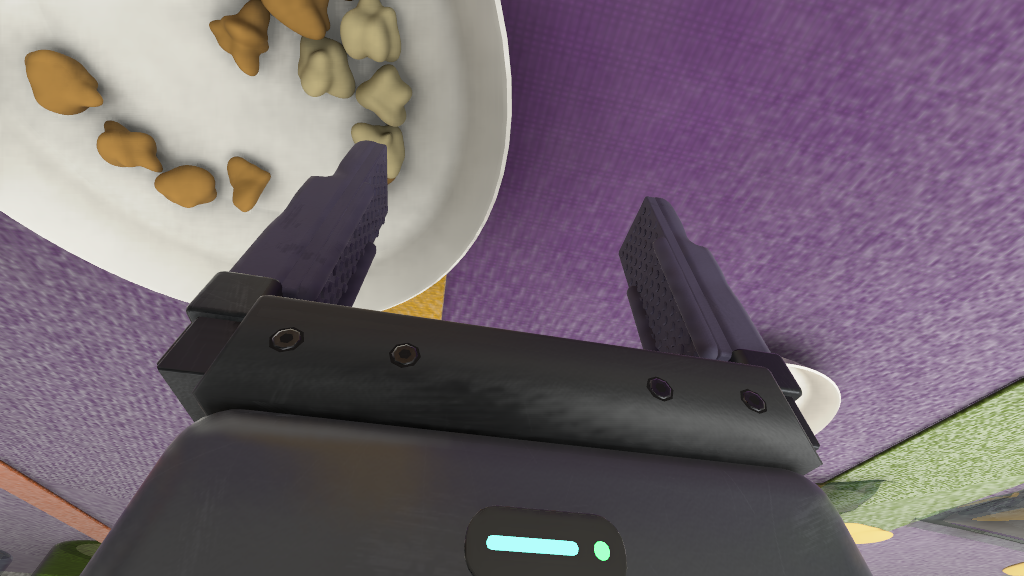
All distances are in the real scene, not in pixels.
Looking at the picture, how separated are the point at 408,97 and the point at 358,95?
0.072ft

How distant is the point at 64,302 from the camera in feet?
0.983

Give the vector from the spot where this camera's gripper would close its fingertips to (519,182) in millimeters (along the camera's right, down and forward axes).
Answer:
(3, -28, 73)

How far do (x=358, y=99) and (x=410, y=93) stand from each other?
0.023 metres

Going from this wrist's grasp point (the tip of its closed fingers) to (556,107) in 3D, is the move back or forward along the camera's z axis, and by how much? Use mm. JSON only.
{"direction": "forward", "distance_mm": 45}

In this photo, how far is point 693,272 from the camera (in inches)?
4.48

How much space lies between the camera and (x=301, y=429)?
5.0 cm

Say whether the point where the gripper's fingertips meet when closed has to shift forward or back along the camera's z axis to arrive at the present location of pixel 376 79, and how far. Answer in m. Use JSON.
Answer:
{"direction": "forward", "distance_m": 0.019}

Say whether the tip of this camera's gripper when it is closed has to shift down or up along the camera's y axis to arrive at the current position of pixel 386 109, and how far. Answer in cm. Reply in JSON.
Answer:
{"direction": "up", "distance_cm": 4.8}

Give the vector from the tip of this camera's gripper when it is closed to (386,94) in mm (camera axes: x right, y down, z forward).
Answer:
(-56, -53, 22)

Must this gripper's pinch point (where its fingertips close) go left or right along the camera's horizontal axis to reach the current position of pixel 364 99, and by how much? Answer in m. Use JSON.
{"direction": "left", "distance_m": 0.066}

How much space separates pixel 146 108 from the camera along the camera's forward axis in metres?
0.193

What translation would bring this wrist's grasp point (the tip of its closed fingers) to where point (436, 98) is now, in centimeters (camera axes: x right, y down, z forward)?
(-3.6, -5.5, 3.0)

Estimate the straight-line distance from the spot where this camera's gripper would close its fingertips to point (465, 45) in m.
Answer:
0.068

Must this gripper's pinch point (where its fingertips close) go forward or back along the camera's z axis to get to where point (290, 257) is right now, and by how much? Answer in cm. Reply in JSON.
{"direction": "back", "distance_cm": 6.5}

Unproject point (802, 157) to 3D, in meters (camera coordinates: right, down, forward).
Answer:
(0.156, -0.070, 0.209)

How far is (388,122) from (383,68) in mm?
22

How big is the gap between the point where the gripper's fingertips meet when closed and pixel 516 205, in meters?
0.085

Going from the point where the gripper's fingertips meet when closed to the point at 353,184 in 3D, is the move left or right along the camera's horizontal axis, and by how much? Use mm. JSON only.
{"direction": "left", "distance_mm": 46}

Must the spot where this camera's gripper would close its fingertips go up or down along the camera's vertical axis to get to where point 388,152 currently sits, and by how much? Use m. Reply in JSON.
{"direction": "up", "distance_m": 0.034}
